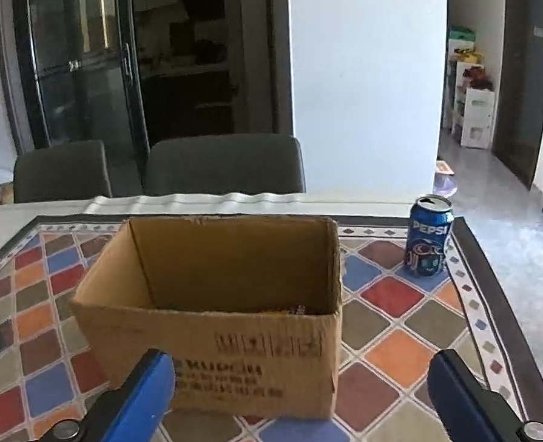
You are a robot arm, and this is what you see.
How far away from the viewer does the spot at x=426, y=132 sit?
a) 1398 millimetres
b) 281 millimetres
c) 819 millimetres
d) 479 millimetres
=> a) 1398 millimetres
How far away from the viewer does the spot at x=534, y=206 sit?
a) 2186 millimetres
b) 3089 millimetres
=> a) 2186 millimetres
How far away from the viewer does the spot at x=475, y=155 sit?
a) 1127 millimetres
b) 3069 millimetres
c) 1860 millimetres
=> b) 3069 millimetres
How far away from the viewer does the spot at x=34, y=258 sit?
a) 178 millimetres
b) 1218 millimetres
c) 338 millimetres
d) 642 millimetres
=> d) 642 millimetres
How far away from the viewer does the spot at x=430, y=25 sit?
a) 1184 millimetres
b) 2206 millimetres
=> a) 1184 millimetres
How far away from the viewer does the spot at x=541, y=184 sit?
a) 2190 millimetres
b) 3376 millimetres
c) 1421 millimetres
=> a) 2190 millimetres
